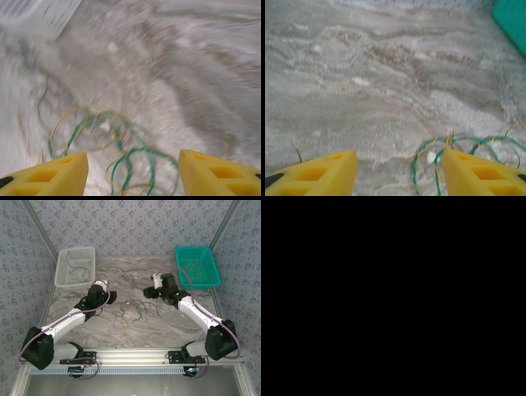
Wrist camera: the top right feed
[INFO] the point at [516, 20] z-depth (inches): 17.7
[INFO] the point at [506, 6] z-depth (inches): 18.6
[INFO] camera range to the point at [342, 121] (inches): 9.8
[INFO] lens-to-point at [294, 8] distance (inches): 13.8
